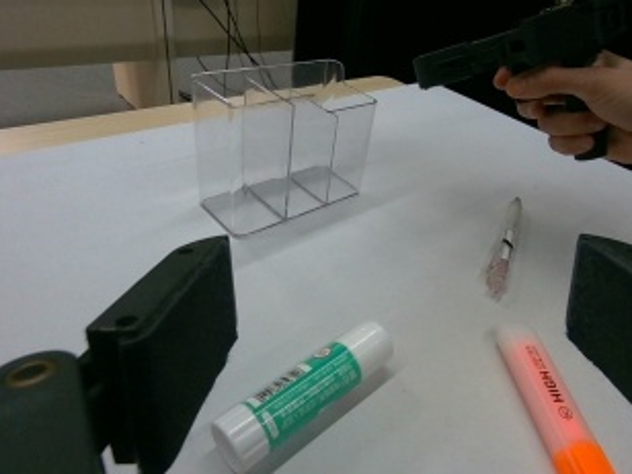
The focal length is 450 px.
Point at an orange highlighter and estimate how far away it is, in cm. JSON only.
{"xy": [553, 403], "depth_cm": 23.3}
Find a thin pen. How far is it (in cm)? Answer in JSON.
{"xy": [503, 247], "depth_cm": 35.7}
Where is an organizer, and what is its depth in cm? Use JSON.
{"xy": [282, 142], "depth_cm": 30.2}
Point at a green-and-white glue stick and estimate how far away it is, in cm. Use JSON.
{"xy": [304, 392], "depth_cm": 20.6}
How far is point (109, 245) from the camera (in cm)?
29.7
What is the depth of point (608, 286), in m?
0.086
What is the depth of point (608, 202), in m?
0.466
